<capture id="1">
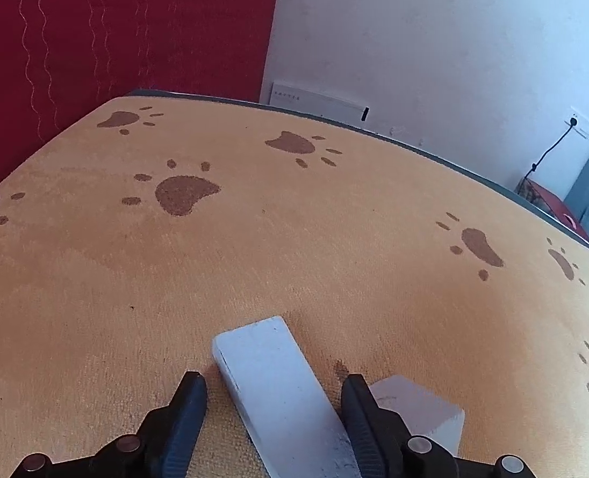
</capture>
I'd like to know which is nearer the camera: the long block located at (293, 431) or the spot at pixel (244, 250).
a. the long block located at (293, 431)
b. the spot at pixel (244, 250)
a
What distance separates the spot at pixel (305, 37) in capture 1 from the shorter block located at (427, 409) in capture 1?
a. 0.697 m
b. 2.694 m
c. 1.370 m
c
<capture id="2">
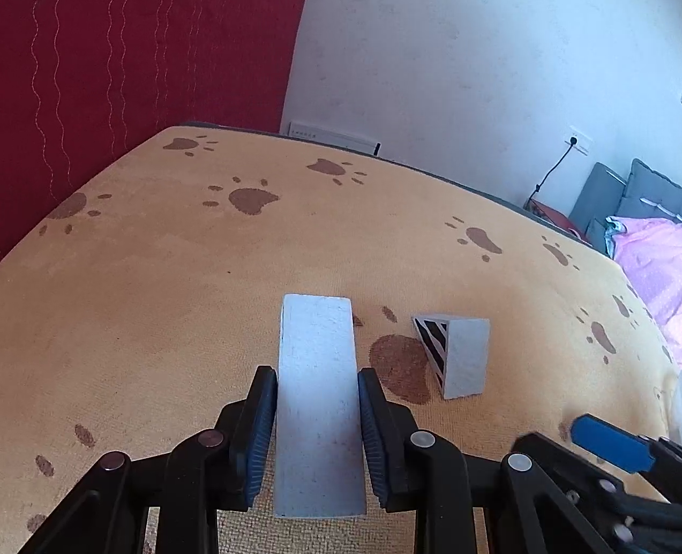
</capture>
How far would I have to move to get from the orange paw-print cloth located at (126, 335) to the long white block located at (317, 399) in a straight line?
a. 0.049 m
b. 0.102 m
b
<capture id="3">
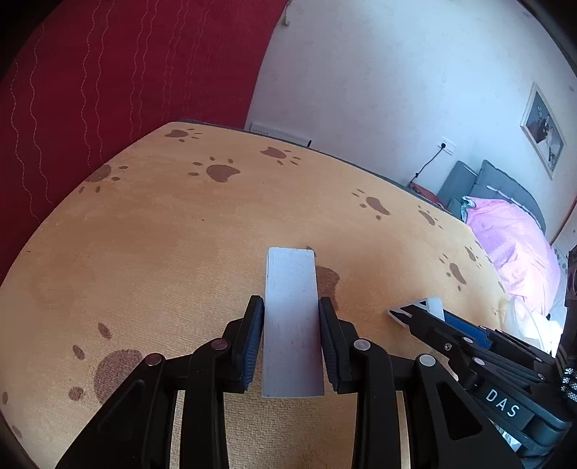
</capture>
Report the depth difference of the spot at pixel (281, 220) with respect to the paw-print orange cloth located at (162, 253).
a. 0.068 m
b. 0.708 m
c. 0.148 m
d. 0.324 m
a
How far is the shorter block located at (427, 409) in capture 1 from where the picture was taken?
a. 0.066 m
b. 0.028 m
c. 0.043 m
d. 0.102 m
d
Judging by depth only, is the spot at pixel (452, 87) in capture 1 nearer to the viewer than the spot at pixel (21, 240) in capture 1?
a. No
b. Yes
a
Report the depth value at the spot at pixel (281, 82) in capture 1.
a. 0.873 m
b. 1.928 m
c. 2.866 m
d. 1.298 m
d
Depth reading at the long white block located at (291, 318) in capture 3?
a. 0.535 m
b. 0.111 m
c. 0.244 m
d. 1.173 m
b
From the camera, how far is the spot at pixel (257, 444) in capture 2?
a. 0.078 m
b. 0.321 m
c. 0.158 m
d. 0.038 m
a
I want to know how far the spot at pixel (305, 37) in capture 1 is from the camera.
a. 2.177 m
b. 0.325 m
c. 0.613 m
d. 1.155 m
d
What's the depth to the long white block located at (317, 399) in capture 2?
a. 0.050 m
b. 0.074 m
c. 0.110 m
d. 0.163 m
c
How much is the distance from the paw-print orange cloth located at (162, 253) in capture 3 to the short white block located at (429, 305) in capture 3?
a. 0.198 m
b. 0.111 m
a
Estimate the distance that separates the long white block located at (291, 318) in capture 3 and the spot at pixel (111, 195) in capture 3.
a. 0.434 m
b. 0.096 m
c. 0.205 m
c
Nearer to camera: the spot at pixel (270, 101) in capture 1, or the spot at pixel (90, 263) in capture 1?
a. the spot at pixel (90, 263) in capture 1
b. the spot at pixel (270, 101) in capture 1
a
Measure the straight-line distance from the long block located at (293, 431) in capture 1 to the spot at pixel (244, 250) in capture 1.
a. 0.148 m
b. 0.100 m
b
